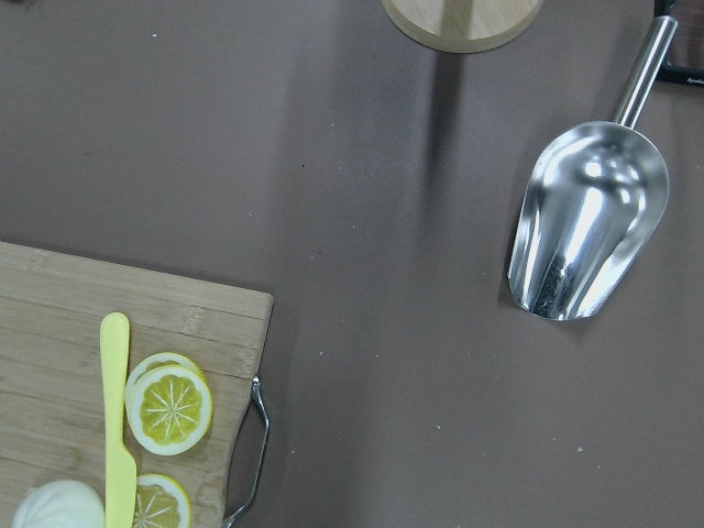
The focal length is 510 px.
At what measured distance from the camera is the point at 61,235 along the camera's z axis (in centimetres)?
41.5

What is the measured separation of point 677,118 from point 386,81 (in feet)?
0.800

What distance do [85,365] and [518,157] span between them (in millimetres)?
375

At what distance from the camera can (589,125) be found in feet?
1.208

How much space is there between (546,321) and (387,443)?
0.499ft

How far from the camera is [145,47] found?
1.475ft

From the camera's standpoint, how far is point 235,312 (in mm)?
382

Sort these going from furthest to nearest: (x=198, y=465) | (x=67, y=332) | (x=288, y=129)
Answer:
(x=288, y=129) > (x=67, y=332) > (x=198, y=465)

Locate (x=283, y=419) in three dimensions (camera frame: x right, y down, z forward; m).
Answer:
(-0.052, 0.118, 0.381)

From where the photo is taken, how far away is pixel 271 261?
407mm

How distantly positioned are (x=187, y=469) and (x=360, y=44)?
1.209 feet

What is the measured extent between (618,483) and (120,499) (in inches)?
13.83

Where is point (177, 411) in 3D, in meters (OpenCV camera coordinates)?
(-0.122, 0.104, 0.352)

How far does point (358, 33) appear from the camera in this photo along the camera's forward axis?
44.7cm

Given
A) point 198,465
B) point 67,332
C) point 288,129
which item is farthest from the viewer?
point 288,129

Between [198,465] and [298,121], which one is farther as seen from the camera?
[298,121]

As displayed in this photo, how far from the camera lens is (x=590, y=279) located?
37.4 centimetres

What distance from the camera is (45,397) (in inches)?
14.70

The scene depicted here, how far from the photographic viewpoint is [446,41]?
43.5cm

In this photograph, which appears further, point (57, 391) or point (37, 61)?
point (37, 61)

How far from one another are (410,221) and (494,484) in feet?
0.676

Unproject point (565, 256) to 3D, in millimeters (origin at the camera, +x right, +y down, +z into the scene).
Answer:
(158, -4, 378)

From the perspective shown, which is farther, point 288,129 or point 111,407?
point 288,129
